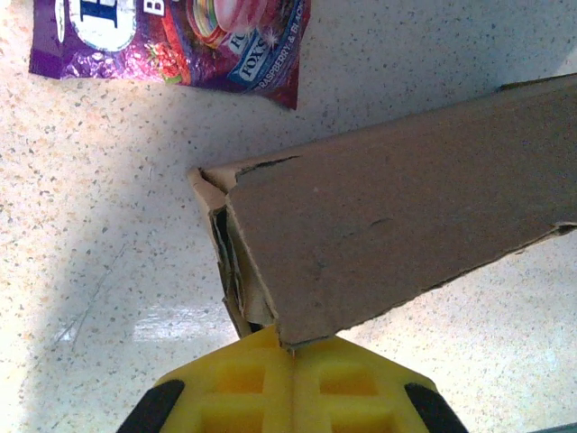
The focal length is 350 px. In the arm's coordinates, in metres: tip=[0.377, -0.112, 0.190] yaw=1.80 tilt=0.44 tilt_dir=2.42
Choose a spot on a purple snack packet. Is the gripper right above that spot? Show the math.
Purple snack packet: at (172, 36)
Going straight down, the gripper lands at: (208, 212)
Offset right in the image: about -0.019 m
Offset up in the image: about 0.109 m
Image right, in the arm's axes = (cos(yaw), sin(yaw)) = (cos(1.80), sin(1.80)) = (-0.227, 0.974)
Image up, in the arm's axes = (-sin(yaw), cos(yaw)) = (-0.974, -0.227)
Move = offset right * image right + offset up * image up = -0.019 * (-0.227, 0.974) + 0.109 * (-0.974, -0.227) = (-0.102, -0.043) m
Goal = tip + move = (0.377, -0.112) + (-0.102, -0.043) = (0.275, -0.155) m
Distance to move = sqrt((-0.102)^2 + (-0.043)^2) = 0.111 m
Lined up (within 0.02 m)? 0.111 >= 0.02, so no
